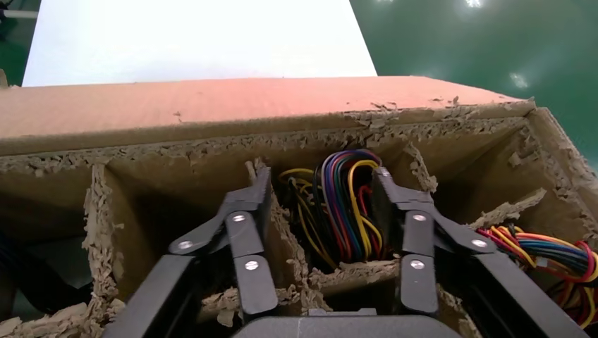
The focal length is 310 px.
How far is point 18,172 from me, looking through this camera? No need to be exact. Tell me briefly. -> It's about 15 cm away.
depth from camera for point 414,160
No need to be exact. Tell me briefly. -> 19 cm, roughly.
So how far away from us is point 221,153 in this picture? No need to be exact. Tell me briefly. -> 17 cm or so.
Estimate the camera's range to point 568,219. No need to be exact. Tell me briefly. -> 20 cm or so.
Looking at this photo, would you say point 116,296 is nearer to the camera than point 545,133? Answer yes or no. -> Yes.
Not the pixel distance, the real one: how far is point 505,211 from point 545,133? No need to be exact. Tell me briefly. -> Somewhere around 7 cm.
